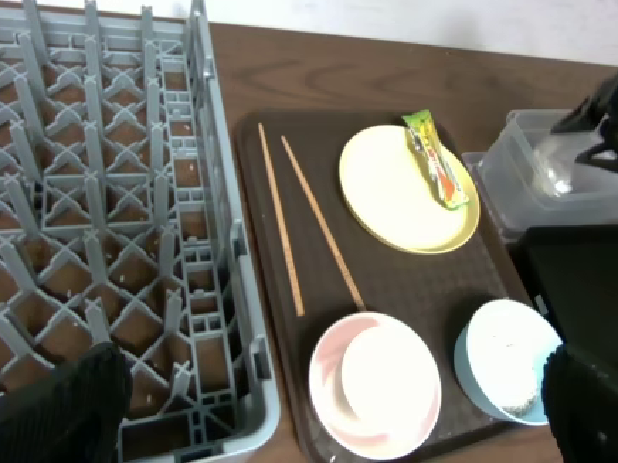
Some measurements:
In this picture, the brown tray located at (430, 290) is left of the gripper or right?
right
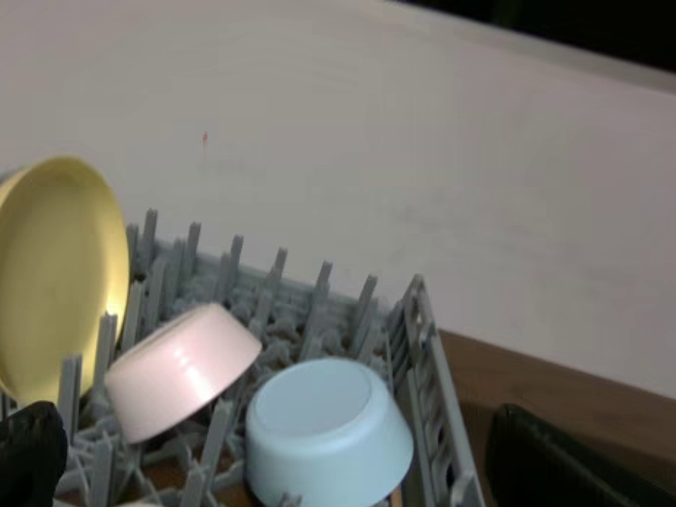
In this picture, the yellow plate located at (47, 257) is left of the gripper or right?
left
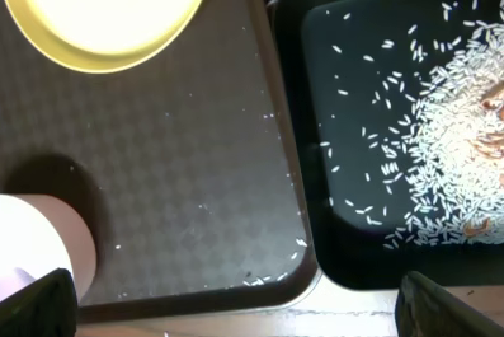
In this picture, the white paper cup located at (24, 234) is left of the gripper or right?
left
